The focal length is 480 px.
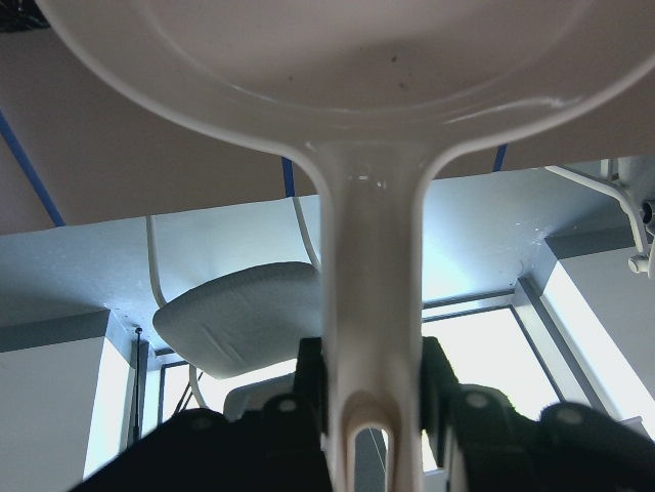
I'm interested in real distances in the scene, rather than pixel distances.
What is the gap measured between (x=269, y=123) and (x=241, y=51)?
0.122ft

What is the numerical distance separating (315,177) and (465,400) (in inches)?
3.03

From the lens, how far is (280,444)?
0.094 metres

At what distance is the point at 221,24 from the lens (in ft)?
0.576

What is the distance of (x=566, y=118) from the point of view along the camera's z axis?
147mm

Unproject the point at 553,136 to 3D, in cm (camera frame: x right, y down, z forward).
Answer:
(23.8, -11.8, 52.3)

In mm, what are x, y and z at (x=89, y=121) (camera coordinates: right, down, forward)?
(-213, -107, 414)

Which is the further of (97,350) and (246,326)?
(97,350)

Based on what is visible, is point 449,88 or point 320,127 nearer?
point 320,127

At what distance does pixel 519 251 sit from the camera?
2.103 meters

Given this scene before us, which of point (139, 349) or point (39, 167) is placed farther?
point (139, 349)

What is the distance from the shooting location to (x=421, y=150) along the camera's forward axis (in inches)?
5.68

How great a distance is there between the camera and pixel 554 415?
103 mm

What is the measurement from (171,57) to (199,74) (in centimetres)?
1.1

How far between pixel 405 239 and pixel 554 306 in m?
2.234

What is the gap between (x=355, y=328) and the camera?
0.140 meters

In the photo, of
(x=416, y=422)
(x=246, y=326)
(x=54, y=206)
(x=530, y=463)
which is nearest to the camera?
(x=530, y=463)

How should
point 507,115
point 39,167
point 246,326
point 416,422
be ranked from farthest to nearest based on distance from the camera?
point 246,326, point 39,167, point 507,115, point 416,422

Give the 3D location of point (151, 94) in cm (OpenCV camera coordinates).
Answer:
(-5.5, -4.5, 14.4)

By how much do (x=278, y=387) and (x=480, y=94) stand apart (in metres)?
0.131

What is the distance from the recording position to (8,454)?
4.851 ft

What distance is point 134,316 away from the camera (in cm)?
192.1

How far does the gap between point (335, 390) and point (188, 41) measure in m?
0.134
